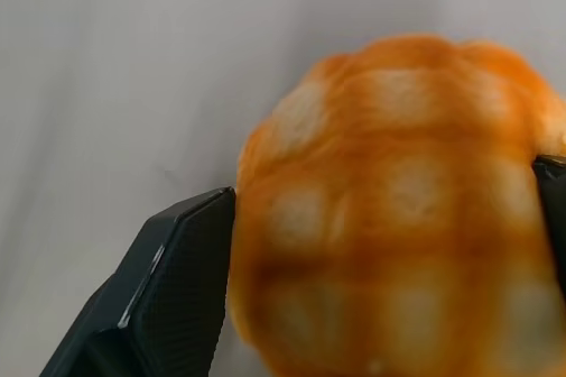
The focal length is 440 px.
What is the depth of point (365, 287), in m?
0.08
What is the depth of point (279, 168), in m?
0.09
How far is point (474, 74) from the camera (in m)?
0.09
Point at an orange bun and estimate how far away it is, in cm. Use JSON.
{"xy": [406, 232], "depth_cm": 7.7}
